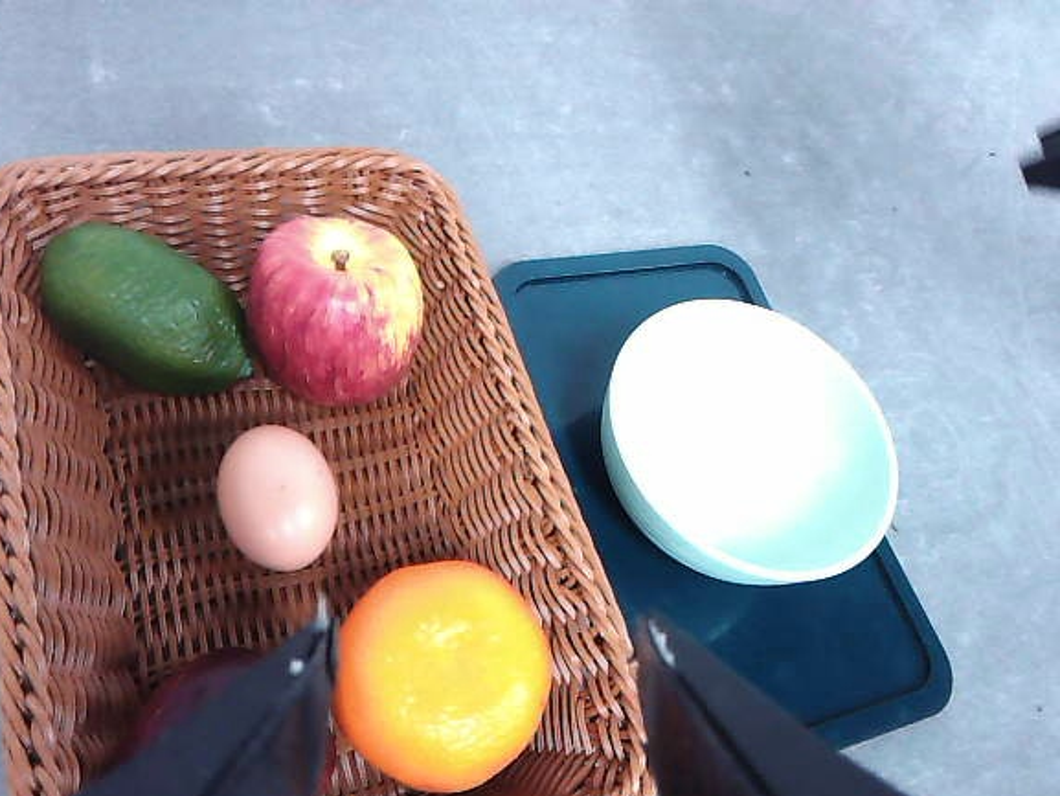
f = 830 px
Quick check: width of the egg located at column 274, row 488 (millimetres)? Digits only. 44
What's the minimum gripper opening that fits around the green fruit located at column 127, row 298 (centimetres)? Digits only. 5.1
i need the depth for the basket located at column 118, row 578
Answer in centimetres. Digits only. 31.3
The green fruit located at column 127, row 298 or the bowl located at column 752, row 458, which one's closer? green fruit
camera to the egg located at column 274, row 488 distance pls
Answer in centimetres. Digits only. 30.7
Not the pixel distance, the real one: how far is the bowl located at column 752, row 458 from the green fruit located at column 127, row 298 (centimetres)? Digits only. 29.5
